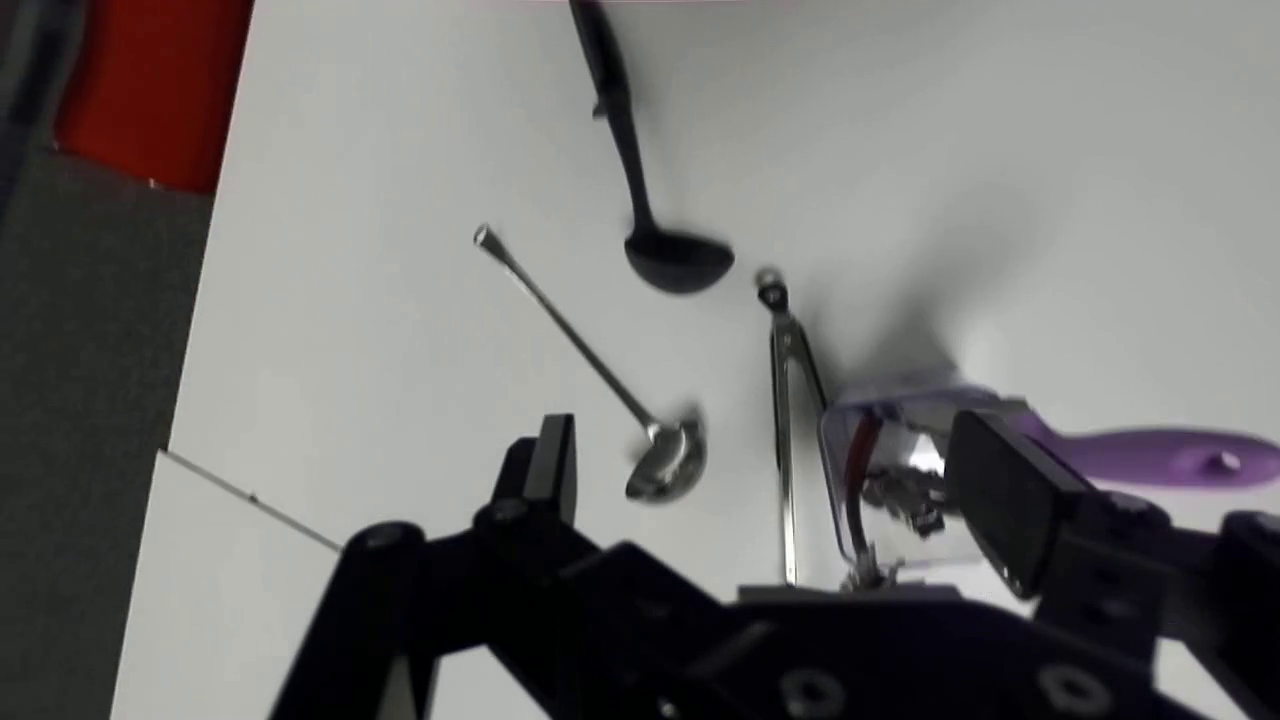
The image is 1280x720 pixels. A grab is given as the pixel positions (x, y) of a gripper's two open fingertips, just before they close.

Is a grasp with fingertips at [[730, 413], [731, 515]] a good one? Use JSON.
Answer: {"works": false, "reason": "misses"}

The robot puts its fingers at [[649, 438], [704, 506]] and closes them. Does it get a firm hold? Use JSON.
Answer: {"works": true}

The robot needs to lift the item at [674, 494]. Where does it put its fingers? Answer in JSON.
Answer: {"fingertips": [[640, 436], [715, 502]]}

